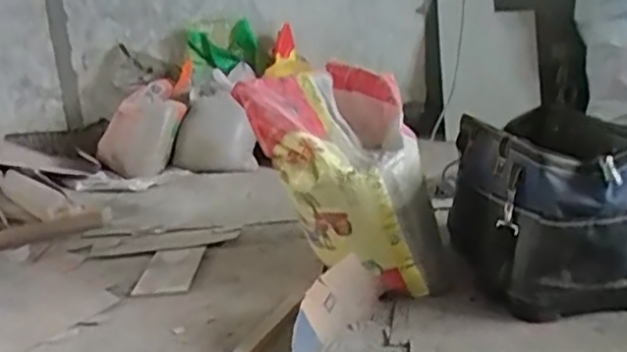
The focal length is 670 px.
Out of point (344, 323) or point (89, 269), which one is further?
point (89, 269)

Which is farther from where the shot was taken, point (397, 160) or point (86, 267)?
point (86, 267)

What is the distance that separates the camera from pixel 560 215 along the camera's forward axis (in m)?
1.161

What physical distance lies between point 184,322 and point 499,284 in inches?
24.78

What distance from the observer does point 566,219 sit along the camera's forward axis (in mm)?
1156

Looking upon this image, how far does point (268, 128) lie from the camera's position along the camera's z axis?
4.621ft

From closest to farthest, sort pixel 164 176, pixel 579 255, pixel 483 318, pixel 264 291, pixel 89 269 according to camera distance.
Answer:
pixel 579 255 → pixel 483 318 → pixel 264 291 → pixel 89 269 → pixel 164 176

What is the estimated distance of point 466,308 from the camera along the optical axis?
1299 millimetres

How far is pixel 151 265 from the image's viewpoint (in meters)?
1.686

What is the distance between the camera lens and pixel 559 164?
3.841 feet

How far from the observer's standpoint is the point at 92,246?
1.855 metres

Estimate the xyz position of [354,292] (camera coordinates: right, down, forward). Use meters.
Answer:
(0.077, 0.219, 1.255)

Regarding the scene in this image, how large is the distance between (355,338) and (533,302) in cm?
32.3

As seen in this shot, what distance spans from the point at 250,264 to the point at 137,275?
0.979 ft

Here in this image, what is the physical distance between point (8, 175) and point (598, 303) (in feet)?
6.792

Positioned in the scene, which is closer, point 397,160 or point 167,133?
point 397,160

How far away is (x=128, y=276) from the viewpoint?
165.7cm

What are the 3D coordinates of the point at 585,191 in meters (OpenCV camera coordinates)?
(0.460, 0.026, 1.131)

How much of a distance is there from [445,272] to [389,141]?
0.295 meters

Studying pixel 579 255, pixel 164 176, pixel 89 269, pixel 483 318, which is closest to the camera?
pixel 579 255

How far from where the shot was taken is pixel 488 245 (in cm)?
134.8

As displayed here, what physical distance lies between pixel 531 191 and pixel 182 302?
743 millimetres

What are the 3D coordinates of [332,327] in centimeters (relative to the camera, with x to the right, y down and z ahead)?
(3.3, 26.5, 116.8)
